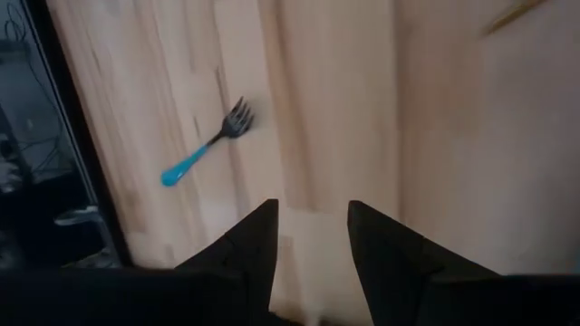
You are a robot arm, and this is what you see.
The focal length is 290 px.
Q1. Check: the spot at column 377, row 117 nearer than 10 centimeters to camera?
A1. no

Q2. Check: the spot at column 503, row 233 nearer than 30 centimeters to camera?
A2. yes

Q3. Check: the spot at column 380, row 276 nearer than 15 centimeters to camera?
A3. yes

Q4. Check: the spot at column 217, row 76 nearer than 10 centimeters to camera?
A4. no

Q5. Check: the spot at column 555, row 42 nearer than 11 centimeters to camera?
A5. no

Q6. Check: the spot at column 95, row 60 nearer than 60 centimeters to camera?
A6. yes

